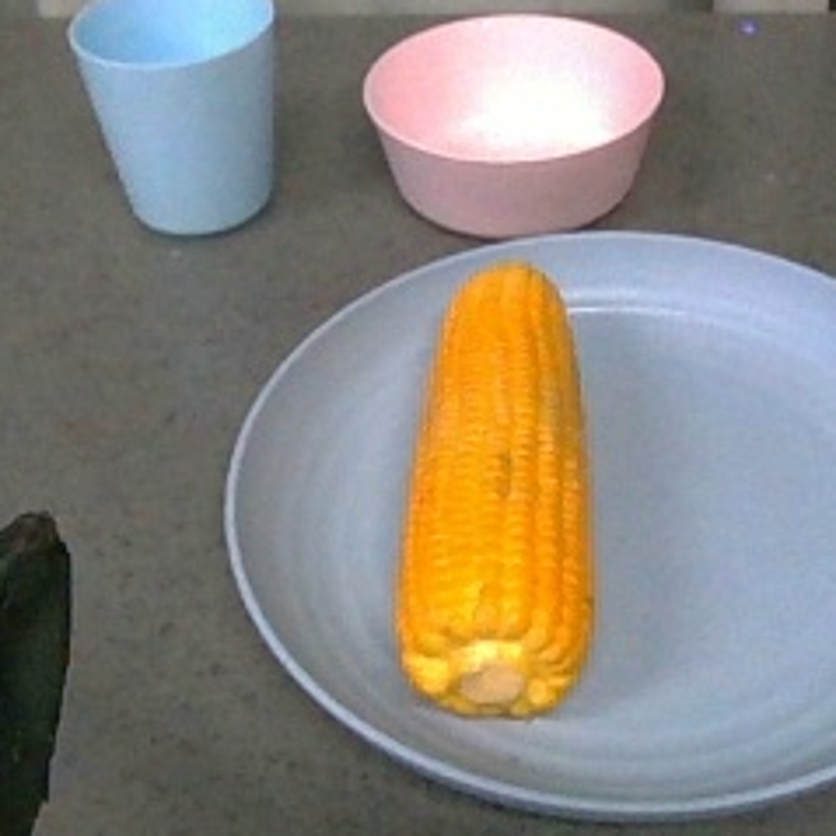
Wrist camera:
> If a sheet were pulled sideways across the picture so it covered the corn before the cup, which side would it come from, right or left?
right
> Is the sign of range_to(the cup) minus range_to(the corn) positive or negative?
positive
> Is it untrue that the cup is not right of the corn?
no
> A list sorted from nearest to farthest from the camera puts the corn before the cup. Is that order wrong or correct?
correct
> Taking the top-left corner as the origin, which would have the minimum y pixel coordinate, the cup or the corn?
the cup
